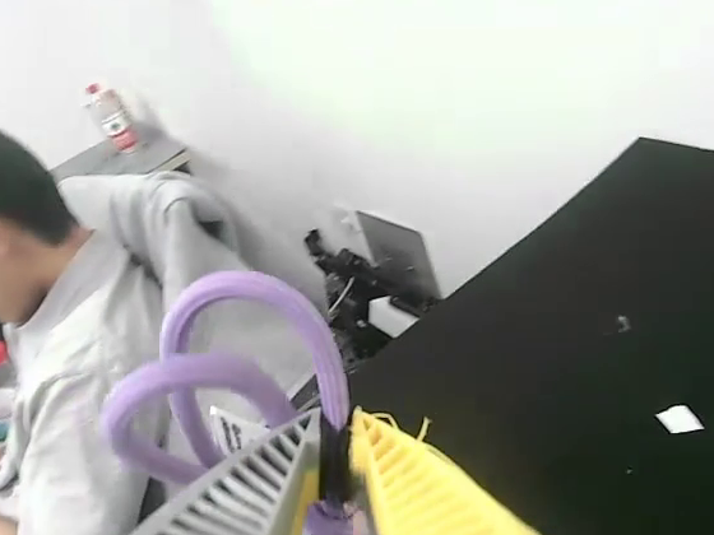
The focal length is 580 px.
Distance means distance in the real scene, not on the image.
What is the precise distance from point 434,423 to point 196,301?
405 mm

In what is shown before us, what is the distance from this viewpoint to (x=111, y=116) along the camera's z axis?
1752 mm

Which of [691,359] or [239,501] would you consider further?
[691,359]

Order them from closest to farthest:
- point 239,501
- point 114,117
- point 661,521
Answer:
point 239,501 → point 661,521 → point 114,117

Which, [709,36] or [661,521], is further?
[709,36]

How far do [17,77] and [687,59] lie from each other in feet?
6.033

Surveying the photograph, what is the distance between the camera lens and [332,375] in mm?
152

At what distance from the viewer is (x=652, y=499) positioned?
1.345 feet

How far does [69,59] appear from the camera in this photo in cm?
176.9

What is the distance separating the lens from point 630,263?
1.903 feet

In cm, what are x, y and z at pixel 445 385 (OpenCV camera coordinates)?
(8.4, 11.2, 55.0)

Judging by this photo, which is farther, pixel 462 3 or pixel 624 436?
pixel 462 3

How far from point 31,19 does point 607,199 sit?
1.736 metres

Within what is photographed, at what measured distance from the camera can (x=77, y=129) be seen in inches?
74.10

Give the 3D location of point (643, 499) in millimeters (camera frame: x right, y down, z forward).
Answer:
(203, 165, 412)

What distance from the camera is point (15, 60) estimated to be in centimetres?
177.4

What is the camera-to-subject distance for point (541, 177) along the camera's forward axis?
0.917 meters

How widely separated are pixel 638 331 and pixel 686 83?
0.341 metres

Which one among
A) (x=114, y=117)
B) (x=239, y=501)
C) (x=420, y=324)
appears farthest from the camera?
(x=114, y=117)

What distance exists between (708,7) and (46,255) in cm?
78.5

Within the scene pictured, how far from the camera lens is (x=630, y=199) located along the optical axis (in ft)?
2.129

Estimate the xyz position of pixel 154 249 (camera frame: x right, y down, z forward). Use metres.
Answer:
(-0.242, -0.022, 0.696)
